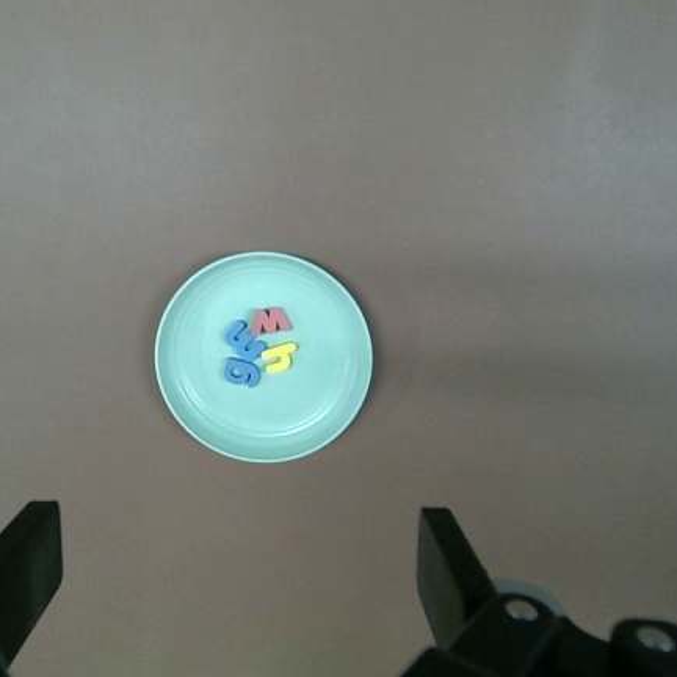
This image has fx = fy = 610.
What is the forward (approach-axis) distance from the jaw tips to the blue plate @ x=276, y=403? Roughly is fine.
42 cm

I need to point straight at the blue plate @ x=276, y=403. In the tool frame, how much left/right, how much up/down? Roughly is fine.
1 cm right and 7 cm down

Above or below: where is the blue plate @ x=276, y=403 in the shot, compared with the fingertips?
above

